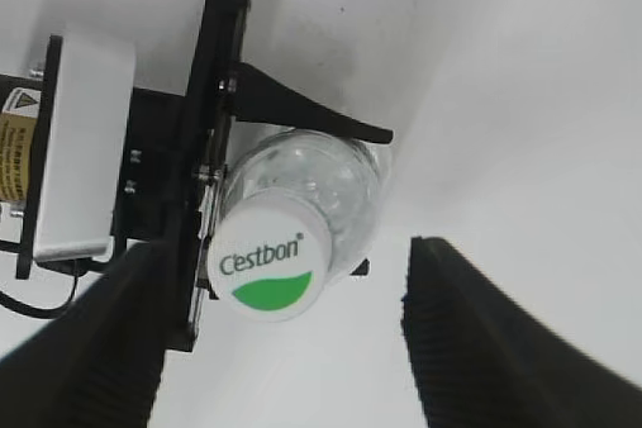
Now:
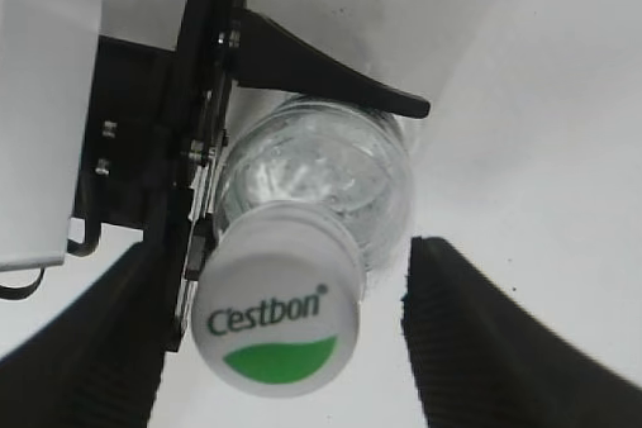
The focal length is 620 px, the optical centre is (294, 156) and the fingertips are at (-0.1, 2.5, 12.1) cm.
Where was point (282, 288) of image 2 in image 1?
[272, 236]
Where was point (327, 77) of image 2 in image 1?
[308, 113]
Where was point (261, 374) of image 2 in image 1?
[258, 303]
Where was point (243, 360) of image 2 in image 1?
[245, 293]
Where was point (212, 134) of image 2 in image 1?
[216, 161]
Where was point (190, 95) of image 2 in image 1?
[198, 131]
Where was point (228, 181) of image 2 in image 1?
[231, 190]
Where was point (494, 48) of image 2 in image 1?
[449, 91]
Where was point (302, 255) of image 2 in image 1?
[287, 212]
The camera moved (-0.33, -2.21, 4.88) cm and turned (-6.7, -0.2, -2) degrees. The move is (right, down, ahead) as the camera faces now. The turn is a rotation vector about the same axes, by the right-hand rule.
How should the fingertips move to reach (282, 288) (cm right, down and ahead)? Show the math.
Match in image 1: (272, 236)
Lens distortion: small
Corrected for the turn = (272, 236) rotated by (6.7, 0.2, 2) degrees = (273, 162)
Parallax in y = 162 − 288 = -126 px
Pixels from centre = 162 − 156 = 6 px
Depth = (focal length × move down − pixels from centre × move ahead) ÷ parallax = (620 × (-2.21) − 6 × 4.88) ÷ (-126) = (-1370.2 − 29.28) ÷ (-126) = -1399.48 ÷ (-126) = 11.1 cm
Right of the camera = (x − centre x) × depth ÷ focal length = (282 − 294) × 11.1 ÷ 620 = -0.2 cm
Down from the camera = (y − centre y) × depth ÷ focal length = (288 − 156) × 11.1 ÷ 620 = 2.4 cm
Offset = (right, down, depth) − fingertips = (-0.2, 2.4, 11.1) − (-0.1, 2.5, 12.1) = (-0.1, -0.1, -1.0) cm
If I closed now, would that point be between the fingertips? yes
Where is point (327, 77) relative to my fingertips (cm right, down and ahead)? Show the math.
Match in image 1: (308, 113)
Lens distortion: small
Corrected for the turn = (308, 113) rotated by (6.7, 0.2, 2) degrees = (313, 40)
Parallax in y = 40 − 77 = -37 px
Pixels from centre = 40 − 156 = -116 px
Depth = (focal length × move down − pixels from centre × move ahead) ÷ parallax = (620 × (-2.21) − (-116) × 4.88) ÷ (-37) = (-1370.2 − (-566.08)) ÷ (-37) = -804.12 ÷ (-37) = 21.7 cm
Right of the camera = (x − centre x) × depth ÷ focal length = (327 − 294) × 21.7 ÷ 620 = 1.2 cm
Down from the camera = (y − centre y) × depth ÷ focal length = (77 − 156) × 21.7 ÷ 620 = -2.8 cm
Offset = (right, down, depth) − fingertips = (1.2, -2.8, 21.7) − (-0.1, 2.5, 12.1) = (1.3, -5.3, 9.6) cm
If I closed now, would that point be between the fingertips? no
